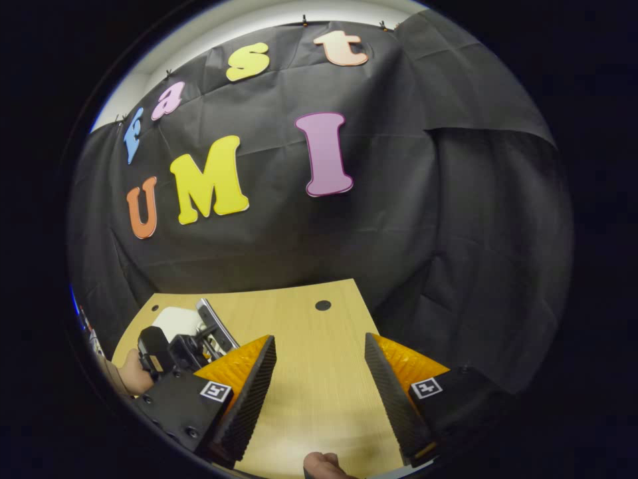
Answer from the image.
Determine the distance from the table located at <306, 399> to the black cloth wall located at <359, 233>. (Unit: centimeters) 63.2 centimeters
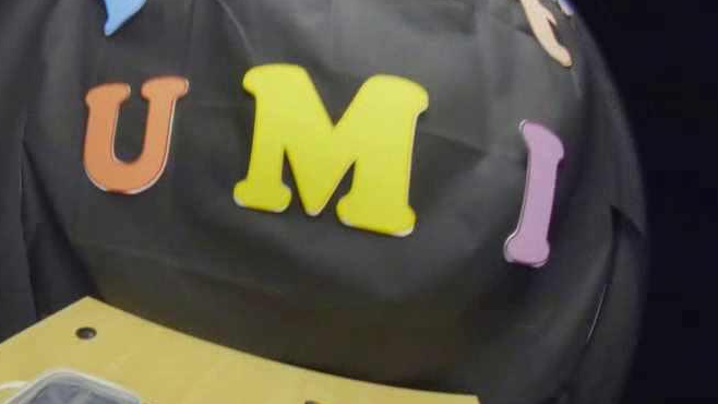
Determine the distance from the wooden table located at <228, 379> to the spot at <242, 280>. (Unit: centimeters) 23.6 centimeters
